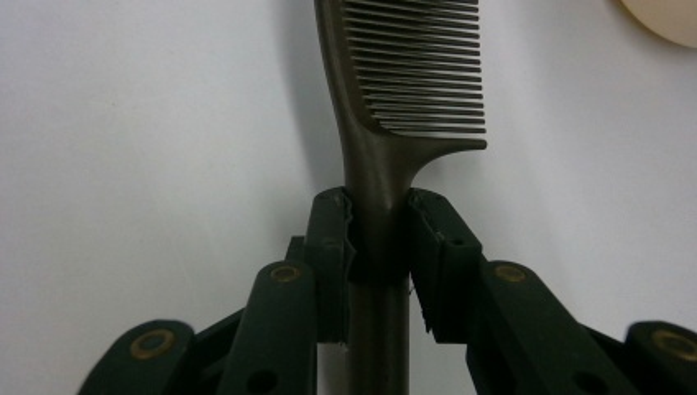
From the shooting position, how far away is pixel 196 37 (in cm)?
10.9

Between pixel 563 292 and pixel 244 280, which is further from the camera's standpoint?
pixel 563 292

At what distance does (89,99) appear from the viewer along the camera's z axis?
0.103 meters

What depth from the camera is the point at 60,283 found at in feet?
0.335

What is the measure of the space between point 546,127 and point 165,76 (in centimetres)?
13.3

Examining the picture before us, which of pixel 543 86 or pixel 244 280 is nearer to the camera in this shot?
pixel 244 280

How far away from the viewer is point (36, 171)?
101 mm

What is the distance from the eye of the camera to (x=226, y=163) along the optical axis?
11.1 cm

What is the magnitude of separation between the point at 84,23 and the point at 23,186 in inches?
1.96

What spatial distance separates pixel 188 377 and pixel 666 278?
181 millimetres

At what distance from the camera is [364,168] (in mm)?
89

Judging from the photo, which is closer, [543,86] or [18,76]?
[18,76]

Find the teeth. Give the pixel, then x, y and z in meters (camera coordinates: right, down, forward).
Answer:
(420, 69), at (0.018, -0.032, 0.091)

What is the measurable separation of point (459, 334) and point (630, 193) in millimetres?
117

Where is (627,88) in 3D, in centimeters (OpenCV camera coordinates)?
(11.2, -4.4, 14.2)

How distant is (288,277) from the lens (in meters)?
0.066

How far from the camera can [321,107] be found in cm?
11.7

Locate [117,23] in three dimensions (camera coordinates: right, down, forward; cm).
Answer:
(-6.8, -5.1, 10.5)
